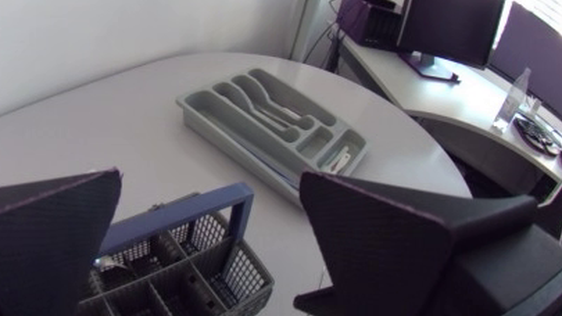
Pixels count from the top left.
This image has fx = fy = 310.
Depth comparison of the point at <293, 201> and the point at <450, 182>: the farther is the point at <450, 182>.
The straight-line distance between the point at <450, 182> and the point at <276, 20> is 37.4 inches.
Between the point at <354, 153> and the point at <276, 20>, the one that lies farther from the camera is the point at <276, 20>.
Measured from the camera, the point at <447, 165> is 31.8 inches away.
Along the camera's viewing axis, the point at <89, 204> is 3.0 inches out.
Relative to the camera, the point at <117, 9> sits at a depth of 23.7 inches.
